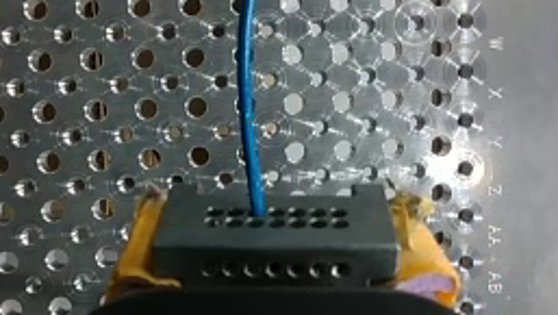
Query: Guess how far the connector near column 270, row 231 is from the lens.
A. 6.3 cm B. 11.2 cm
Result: B
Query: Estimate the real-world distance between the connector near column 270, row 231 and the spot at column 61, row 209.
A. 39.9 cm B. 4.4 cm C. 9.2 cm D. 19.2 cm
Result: D
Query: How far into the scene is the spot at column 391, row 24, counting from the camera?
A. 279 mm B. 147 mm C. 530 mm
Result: A
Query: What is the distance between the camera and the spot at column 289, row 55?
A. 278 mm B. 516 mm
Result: A
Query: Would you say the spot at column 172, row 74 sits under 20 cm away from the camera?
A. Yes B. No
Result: B
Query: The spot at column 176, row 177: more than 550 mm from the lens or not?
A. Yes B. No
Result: B
